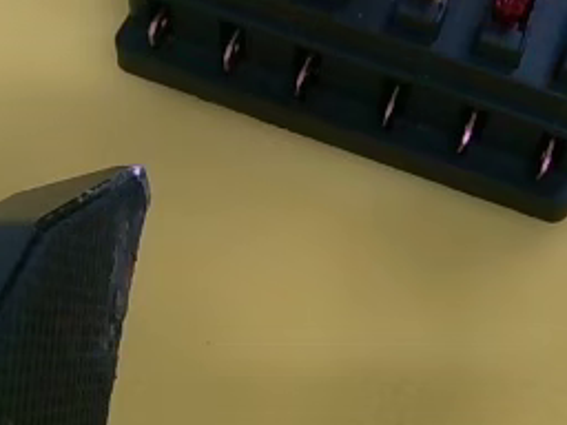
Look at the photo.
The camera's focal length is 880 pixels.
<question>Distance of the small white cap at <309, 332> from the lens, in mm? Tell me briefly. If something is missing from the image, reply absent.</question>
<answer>absent</answer>
